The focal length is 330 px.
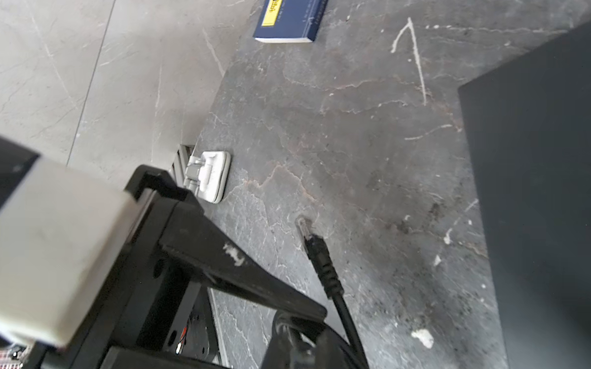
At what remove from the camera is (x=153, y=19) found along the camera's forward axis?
54.9cm

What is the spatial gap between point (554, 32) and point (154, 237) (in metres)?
0.209

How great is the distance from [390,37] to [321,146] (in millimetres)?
100

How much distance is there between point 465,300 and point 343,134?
0.145 m

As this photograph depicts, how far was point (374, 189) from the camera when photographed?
0.753ft

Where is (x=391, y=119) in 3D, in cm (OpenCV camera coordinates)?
(6.7, -4.3, 22.7)

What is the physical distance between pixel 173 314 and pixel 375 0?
0.259m

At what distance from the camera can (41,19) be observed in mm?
497

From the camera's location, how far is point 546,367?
0.116 meters

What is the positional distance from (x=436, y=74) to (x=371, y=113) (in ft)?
0.183

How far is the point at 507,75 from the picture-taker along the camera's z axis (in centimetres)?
14.3

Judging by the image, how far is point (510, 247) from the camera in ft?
0.431

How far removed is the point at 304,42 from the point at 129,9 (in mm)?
355

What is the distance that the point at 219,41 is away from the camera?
1.985ft

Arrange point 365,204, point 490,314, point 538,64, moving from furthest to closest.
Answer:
1. point 365,204
2. point 490,314
3. point 538,64

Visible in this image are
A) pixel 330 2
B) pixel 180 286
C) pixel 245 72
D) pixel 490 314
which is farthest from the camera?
pixel 245 72

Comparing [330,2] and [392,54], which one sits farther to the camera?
[330,2]

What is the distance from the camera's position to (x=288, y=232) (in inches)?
12.04

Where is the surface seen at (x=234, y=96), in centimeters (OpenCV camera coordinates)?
(-9.1, -12.5, 49.2)

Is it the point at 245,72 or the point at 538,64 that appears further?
the point at 245,72

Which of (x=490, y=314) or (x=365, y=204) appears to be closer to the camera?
(x=490, y=314)

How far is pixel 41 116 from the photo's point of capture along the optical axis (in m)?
0.567

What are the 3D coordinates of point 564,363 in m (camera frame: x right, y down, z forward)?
(0.090, 0.056, 0.113)
